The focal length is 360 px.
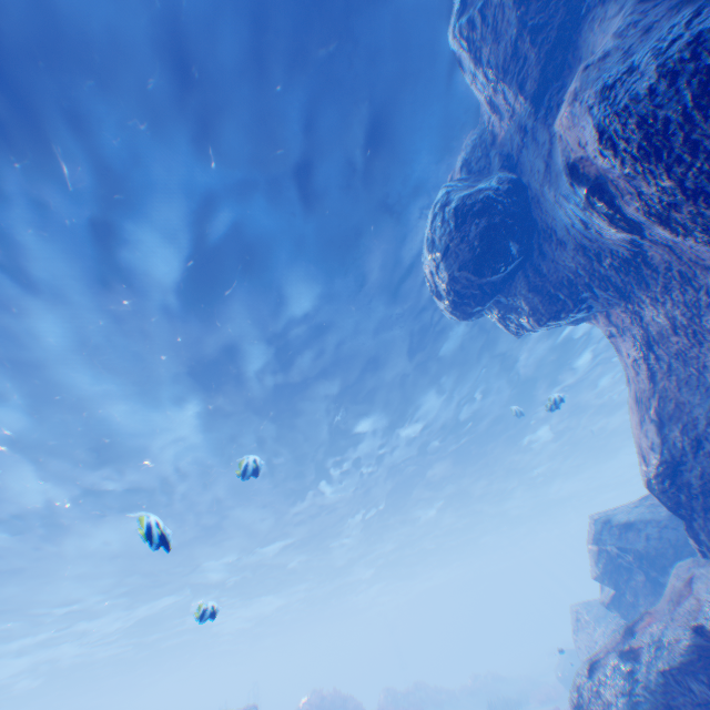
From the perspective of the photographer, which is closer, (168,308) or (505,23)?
(505,23)

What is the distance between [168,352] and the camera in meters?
11.0

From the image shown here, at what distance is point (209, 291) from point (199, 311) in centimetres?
76

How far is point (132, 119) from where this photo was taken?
22.7ft

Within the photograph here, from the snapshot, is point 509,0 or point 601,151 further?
point 509,0

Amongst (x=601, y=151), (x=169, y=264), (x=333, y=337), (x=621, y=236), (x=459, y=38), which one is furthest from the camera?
(x=333, y=337)

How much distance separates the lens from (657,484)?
643 centimetres

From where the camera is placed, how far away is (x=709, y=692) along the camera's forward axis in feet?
17.2

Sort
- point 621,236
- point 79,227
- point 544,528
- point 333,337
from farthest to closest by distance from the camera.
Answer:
1. point 544,528
2. point 333,337
3. point 79,227
4. point 621,236

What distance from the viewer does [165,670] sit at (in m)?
44.4

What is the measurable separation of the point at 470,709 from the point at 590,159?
36082 mm

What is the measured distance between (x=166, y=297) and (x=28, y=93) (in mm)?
4649

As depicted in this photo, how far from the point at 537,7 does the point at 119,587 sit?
3152 centimetres

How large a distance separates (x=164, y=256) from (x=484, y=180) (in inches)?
305

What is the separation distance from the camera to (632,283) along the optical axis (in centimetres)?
601

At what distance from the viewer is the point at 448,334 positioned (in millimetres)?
14609

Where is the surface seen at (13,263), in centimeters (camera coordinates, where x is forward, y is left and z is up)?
(802, 770, 207)

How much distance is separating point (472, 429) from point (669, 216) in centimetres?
1904

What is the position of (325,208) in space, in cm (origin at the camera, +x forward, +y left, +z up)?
(931, 77, 386)

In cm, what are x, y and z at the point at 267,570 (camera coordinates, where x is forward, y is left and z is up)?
(2902, 712, -1764)

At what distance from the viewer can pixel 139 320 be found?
993 cm

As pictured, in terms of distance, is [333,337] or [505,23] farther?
[333,337]

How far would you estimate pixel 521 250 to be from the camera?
7.17 metres
